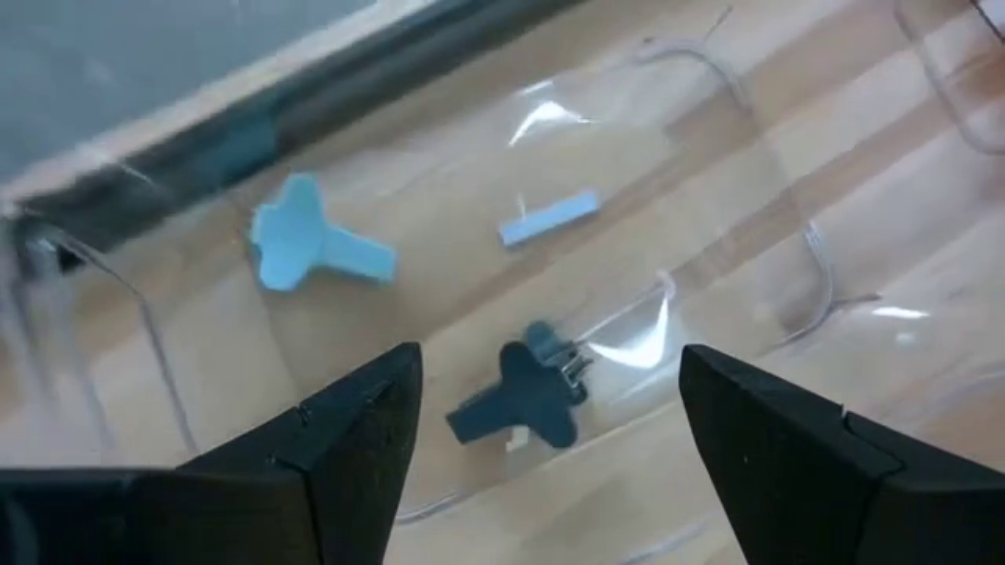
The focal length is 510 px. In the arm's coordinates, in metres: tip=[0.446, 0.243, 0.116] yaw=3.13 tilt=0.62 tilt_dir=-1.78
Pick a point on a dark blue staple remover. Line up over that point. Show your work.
Dark blue staple remover: at (526, 394)
Going straight down, the gripper lands at: (513, 391)
Gap right in the picture ≈ 0.004 m
Gap up in the picture ≈ -0.001 m
Picture right, in the arm's axes = (cos(yaw), sin(yaw)) = (cos(3.13), sin(3.13)) = (-1.000, 0.012)
Picture up, in the arm's axes = (-sin(yaw), cos(yaw)) = (-0.012, -1.000)
Move = gap right * picture right + gap up * picture up = 0.004 * (-1.000, 0.012) + (-0.001) * (-0.012, -1.000) = (-0.004, 0.001) m
Target = tip + move = (0.446, 0.243) + (-0.004, 0.001) = (0.442, 0.244) m
Distance to move = sqrt((-0.004)^2 + 0.001^2) = 0.004 m
Already lined up (within 0.02 m)? 0.004 < 0.02, so yes
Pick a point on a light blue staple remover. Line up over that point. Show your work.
Light blue staple remover: at (316, 248)
Going straight down, the gripper lands at: (513, 391)
Gap right in the picture ≈ -0.066 m
Gap up in the picture ≈ 0.046 m
Picture right, in the arm's axes = (cos(yaw), sin(yaw)) = (cos(3.13), sin(3.13)) = (-1.000, 0.012)
Picture up, in the arm's axes = (-sin(yaw), cos(yaw)) = (-0.012, -1.000)
Move = gap right * picture right + gap up * picture up = -0.066 * (-1.000, 0.012) + 0.046 * (-0.012, -1.000) = (0.065, -0.047) m
Target = tip + move = (0.446, 0.243) + (0.065, -0.047) = (0.511, 0.196) m
Distance to move = sqrt(0.065^2 + (-0.047)^2) = 0.080 m
Already lined up (within 0.02 m)? 0.080 >= 0.02, so no
